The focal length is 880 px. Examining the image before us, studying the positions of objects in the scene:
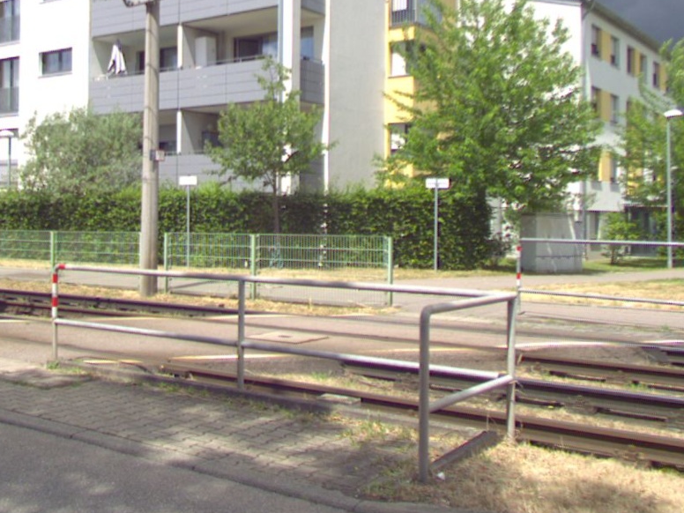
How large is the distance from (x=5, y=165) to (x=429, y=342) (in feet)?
86.2

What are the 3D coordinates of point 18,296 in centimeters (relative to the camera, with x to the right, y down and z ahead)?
(-601, 76, 1576)

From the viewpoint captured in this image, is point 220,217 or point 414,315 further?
point 220,217

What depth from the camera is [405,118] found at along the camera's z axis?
30.5 metres

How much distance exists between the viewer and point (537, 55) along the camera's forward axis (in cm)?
2314

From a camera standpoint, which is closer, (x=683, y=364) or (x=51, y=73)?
(x=683, y=364)

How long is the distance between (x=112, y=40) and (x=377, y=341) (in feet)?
73.7

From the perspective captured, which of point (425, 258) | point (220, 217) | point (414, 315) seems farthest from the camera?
point (425, 258)

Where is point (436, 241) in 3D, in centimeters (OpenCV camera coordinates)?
(242, -42, 2457)

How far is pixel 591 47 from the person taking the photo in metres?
41.5

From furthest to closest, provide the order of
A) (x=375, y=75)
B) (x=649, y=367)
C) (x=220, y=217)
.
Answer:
(x=375, y=75)
(x=220, y=217)
(x=649, y=367)

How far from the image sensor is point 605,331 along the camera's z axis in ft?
38.7

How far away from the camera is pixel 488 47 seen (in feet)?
78.1

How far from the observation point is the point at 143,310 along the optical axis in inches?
561

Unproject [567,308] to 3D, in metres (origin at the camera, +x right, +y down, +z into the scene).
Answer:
(3.35, 0.75, 14.56)

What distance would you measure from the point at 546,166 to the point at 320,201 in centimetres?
585

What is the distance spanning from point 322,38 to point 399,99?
4216 mm

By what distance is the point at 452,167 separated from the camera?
23.8 metres

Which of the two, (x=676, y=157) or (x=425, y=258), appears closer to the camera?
(x=425, y=258)

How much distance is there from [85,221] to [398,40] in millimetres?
12700

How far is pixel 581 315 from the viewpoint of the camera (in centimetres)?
1368

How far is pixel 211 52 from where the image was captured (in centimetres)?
2842

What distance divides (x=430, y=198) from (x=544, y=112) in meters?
3.51
